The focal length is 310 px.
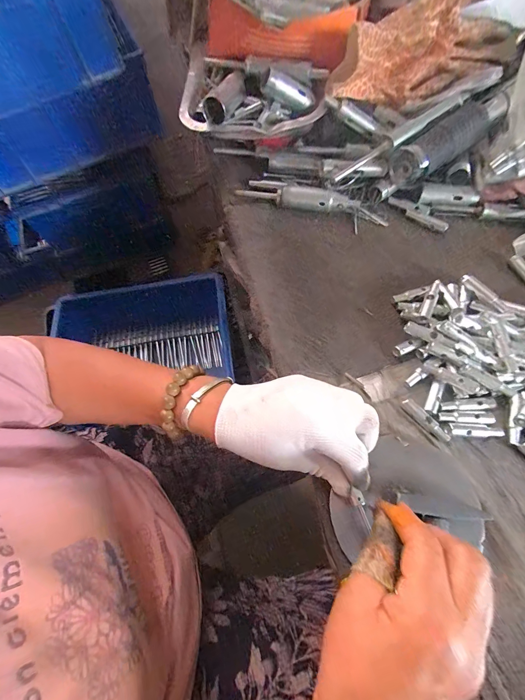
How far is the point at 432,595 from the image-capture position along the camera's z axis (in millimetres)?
165

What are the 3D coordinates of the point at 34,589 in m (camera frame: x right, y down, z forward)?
(-0.153, 0.162, 0.182)

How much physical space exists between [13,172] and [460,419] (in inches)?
33.72

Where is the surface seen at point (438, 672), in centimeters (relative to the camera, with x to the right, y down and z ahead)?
(9.2, 16.9, 15.1)

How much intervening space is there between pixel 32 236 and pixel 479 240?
95.1cm

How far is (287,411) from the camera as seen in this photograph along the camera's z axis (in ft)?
0.809

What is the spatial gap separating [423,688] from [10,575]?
0.247 meters

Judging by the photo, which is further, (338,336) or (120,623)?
(338,336)

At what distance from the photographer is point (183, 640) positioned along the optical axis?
0.295 m

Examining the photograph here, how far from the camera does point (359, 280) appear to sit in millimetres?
377

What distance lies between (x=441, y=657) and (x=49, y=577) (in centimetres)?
24.5

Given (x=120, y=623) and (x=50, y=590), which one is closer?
(x=50, y=590)

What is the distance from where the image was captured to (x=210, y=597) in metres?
0.378

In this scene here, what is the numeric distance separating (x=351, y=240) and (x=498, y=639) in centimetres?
40.5

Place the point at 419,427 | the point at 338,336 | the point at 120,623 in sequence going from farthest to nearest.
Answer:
the point at 338,336
the point at 419,427
the point at 120,623

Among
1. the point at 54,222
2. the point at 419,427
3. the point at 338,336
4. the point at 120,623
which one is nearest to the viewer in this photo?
the point at 120,623

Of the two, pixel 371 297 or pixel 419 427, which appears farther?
pixel 371 297

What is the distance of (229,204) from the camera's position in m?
0.423

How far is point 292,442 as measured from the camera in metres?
0.237

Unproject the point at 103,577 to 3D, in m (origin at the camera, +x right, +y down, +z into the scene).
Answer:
(-0.132, 0.189, 0.229)

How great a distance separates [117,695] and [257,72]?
63.7 cm

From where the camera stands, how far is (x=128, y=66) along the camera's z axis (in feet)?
1.955

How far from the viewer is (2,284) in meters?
0.960
